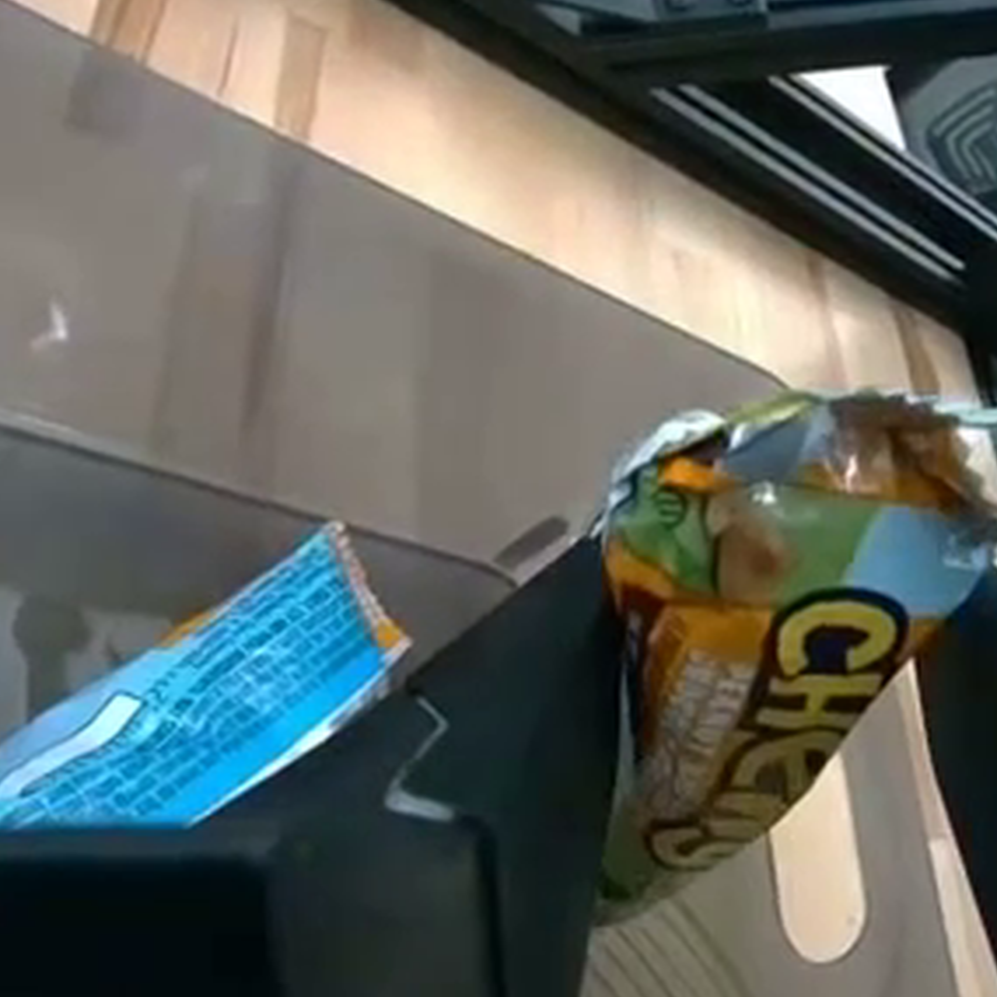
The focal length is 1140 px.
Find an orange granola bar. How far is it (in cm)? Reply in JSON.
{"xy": [767, 610], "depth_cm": 7.9}
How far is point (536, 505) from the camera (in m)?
0.275
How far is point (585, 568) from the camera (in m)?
0.098
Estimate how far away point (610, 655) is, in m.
0.090
